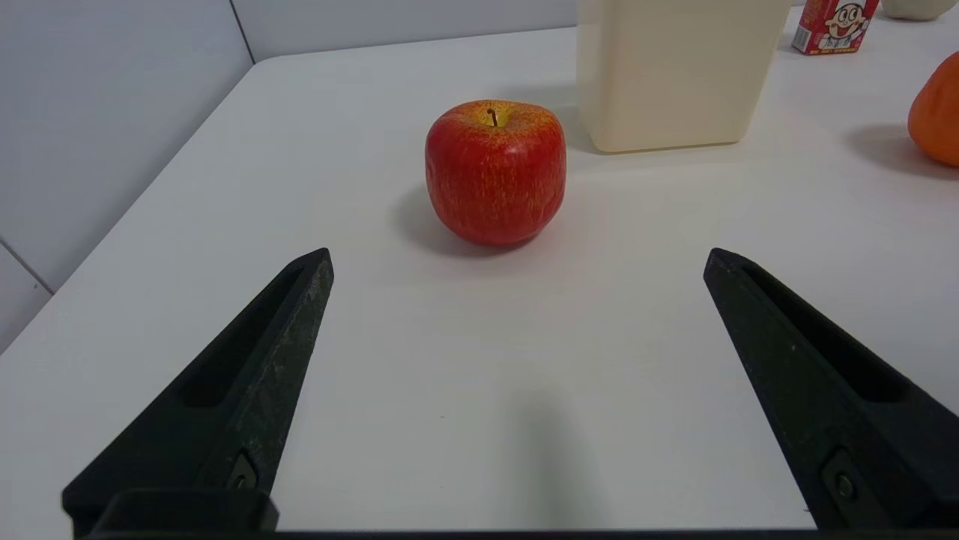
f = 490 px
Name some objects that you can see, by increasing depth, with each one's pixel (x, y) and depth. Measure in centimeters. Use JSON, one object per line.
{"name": "red apple", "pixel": [496, 169], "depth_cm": 22.7}
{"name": "beige plastic container", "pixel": [651, 74], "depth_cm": 30.0}

